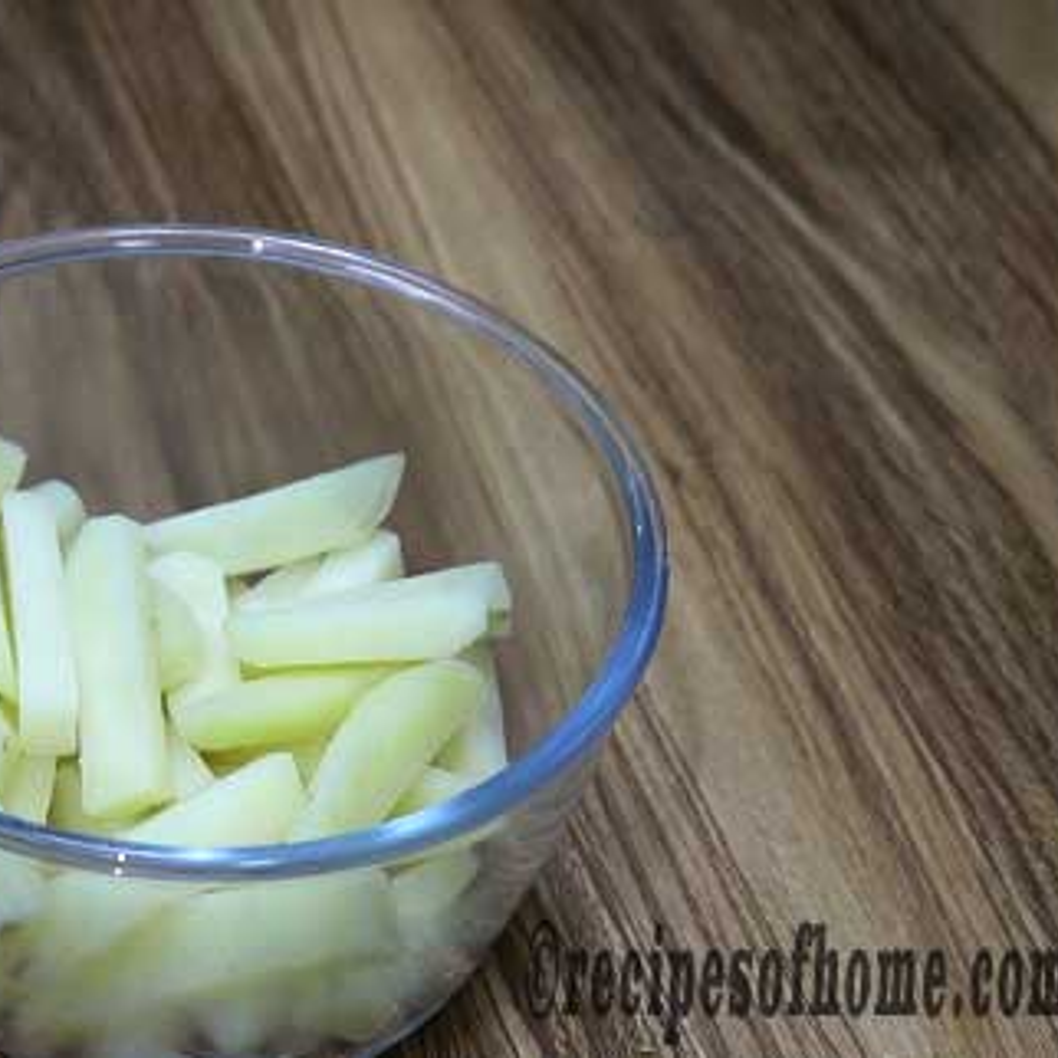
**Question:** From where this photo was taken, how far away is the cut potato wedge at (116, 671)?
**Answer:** around 616 millimeters

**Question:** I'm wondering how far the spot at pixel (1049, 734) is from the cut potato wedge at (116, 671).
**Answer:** around 212 millimeters

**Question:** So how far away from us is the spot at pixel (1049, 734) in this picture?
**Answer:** around 693 millimeters

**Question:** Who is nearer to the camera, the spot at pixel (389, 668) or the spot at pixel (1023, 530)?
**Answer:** the spot at pixel (389, 668)

